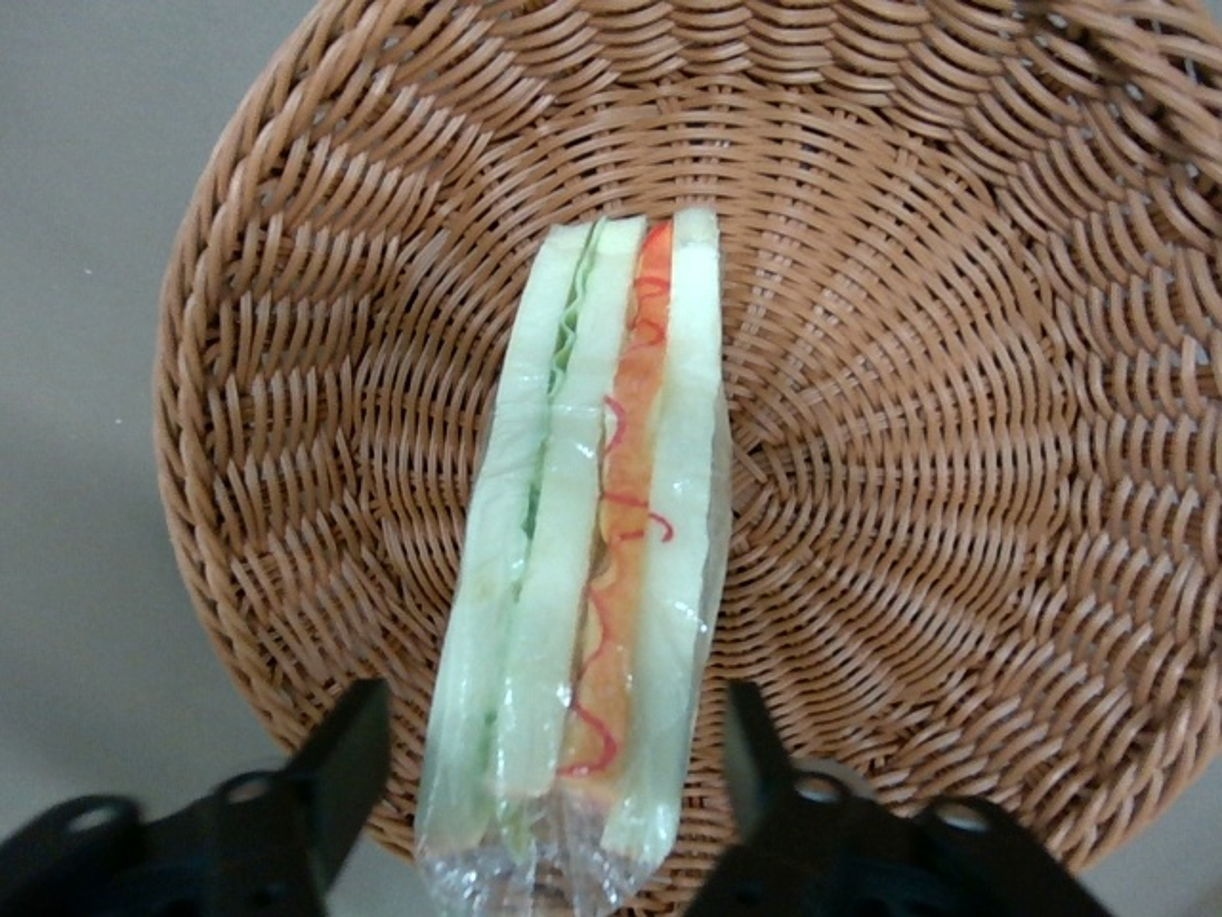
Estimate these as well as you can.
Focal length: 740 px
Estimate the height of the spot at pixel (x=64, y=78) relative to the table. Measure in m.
Approx. 0.000 metres.
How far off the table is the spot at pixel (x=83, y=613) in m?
Approx. 0.000 metres.
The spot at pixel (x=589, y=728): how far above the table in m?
Approx. 0.120 metres.
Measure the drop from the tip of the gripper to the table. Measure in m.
Approx. 0.094 metres.
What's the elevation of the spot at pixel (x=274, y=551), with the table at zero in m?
Approx. 0.040 metres.
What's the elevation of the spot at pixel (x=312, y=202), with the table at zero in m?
Approx. 0.041 metres.
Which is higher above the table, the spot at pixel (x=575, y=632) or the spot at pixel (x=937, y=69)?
The spot at pixel (x=575, y=632).
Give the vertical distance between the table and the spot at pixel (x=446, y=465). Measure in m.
Approx. 0.016 metres.
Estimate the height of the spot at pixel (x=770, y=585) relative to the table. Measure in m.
Approx. 0.015 metres.
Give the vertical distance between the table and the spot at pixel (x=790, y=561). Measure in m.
Approx. 0.015 metres.
